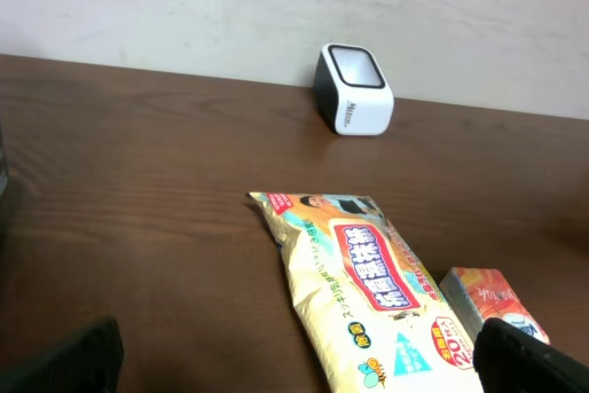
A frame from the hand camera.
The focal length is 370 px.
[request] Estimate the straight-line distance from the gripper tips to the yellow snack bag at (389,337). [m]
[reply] 0.166
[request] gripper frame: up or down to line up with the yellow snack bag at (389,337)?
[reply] down
